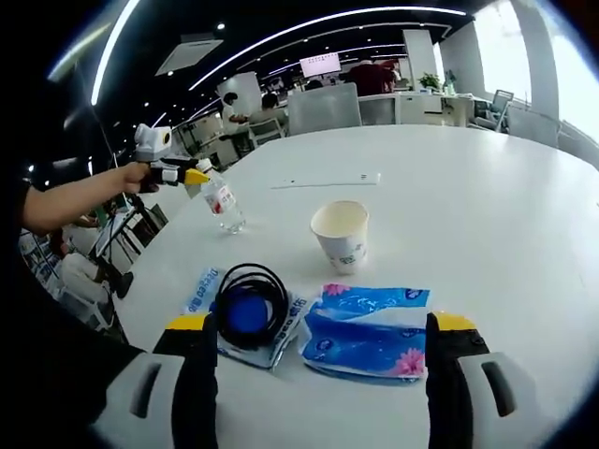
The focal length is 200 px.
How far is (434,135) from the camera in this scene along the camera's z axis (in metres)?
0.65

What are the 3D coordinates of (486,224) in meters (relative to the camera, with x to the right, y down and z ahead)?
(0.312, -0.005, 0.263)

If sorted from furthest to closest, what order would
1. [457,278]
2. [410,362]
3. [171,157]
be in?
[171,157] → [457,278] → [410,362]

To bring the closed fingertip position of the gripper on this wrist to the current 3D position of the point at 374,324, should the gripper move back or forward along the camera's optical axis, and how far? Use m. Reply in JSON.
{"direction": "forward", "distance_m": 0.039}

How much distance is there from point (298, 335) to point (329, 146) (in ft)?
2.31

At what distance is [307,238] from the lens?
360 millimetres

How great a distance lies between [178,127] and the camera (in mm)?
4077

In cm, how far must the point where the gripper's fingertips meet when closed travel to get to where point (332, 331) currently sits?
7.8

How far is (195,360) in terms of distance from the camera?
0.06 metres

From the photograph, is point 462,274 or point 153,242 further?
point 153,242

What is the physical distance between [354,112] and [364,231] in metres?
1.04

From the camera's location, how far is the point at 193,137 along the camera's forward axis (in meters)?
4.36

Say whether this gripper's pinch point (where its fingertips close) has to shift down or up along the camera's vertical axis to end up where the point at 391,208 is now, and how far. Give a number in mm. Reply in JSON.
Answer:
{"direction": "up", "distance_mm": 93}

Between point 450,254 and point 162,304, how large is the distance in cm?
55.8

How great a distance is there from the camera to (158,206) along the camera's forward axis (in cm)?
158.4

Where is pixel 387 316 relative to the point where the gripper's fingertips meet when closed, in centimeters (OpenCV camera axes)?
(5.6, 2.9, 3.8)

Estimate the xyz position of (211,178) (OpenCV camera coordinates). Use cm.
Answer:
(-21.3, -10.1, 35.6)

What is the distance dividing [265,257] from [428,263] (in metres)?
0.27

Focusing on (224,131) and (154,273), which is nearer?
(154,273)

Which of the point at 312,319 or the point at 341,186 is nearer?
the point at 312,319

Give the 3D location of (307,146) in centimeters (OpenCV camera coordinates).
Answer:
(-3.8, -35.6, 81.6)

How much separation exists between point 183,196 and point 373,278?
2.30m

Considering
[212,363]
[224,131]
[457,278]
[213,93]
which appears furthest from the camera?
[213,93]

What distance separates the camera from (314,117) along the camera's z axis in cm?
109.6

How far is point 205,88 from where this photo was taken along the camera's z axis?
3895 mm

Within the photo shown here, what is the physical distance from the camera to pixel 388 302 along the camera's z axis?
20.0cm

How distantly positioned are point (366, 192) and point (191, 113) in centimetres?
628.2
